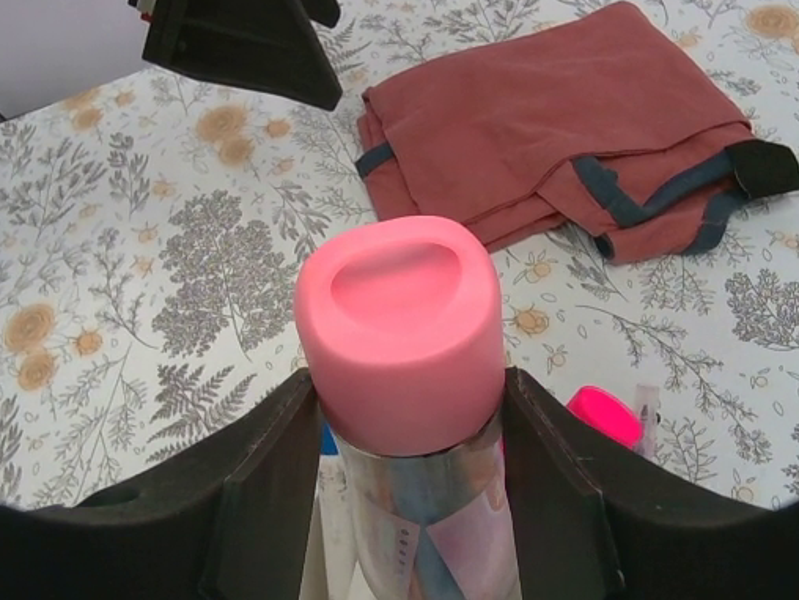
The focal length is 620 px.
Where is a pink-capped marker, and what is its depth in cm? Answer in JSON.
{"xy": [595, 407], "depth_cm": 21.4}
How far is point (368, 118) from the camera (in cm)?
47.2
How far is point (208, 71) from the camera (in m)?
0.262
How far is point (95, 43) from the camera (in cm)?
60.1
